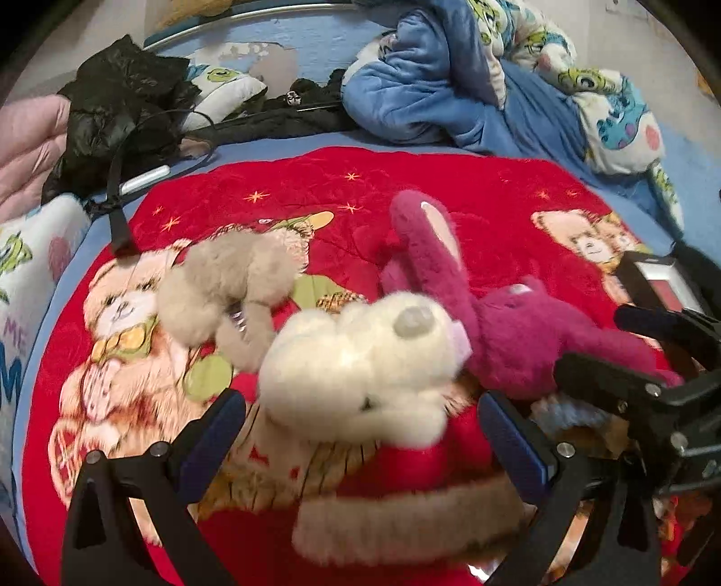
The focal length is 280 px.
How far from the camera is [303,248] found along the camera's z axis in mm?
255

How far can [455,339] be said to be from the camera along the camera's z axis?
0.136 meters

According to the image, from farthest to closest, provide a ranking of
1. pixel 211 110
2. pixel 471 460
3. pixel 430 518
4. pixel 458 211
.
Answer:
pixel 211 110 > pixel 458 211 > pixel 471 460 > pixel 430 518

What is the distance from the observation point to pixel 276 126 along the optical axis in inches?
22.25

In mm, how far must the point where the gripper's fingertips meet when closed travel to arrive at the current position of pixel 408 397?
26

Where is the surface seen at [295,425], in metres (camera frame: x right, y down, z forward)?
(-0.033, 0.060, 0.129)

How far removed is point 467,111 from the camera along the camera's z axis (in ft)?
1.653

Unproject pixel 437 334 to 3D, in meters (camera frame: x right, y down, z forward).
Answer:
(0.037, 0.012, 0.130)

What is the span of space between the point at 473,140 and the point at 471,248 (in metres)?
0.444

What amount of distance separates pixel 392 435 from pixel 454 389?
55 mm

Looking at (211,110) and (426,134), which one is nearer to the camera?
(426,134)

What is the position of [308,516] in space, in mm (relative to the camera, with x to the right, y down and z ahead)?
(-27, 105, 108)

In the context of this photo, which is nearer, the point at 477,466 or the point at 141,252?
the point at 477,466

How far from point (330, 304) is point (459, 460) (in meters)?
0.143

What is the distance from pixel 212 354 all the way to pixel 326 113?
26.91 inches

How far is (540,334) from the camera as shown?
126mm

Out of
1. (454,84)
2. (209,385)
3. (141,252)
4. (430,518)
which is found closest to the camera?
(430,518)

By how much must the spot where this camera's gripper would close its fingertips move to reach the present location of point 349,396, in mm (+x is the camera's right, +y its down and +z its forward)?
(-6, 7, -3)

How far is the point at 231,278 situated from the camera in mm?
148

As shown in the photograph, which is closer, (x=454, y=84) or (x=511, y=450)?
(x=511, y=450)

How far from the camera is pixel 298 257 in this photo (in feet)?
0.805

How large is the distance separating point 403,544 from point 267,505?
0.235ft

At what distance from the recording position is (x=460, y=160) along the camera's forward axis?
447 millimetres

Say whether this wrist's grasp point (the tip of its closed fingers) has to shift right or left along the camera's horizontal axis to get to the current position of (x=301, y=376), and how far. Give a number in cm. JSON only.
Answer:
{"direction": "left", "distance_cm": 2.8}

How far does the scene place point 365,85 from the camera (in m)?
0.456

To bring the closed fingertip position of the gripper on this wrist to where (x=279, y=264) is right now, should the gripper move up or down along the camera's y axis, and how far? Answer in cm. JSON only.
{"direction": "up", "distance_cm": 6.3}

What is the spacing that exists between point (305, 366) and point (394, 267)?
0.105 m
